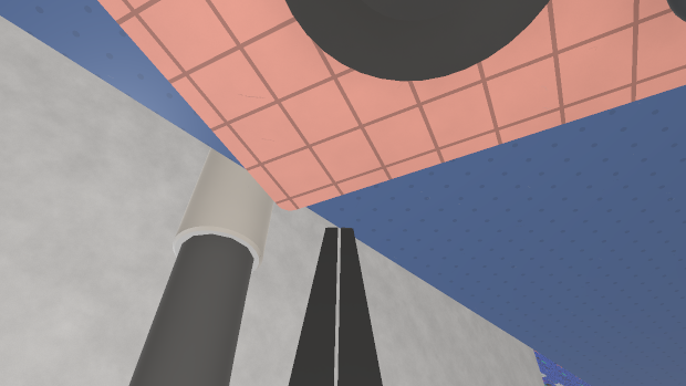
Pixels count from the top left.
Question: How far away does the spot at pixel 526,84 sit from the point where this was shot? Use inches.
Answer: The spot at pixel 526,84 sits about 11.1 inches away.

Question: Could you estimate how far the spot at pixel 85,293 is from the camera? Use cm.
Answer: 48.0 centimetres or so.

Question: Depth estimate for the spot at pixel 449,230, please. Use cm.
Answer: Roughly 40.0 centimetres.

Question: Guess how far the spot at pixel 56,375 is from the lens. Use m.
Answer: About 0.423 metres from the camera.

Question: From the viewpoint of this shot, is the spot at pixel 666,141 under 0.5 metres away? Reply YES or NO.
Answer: YES

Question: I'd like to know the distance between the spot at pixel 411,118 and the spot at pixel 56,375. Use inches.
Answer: Just about 17.6 inches.

